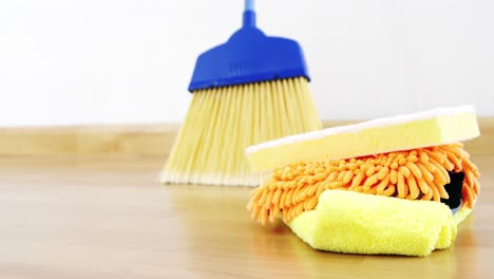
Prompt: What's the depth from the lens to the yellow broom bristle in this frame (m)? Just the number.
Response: 1.55

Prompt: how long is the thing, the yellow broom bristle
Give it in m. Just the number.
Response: 0.31

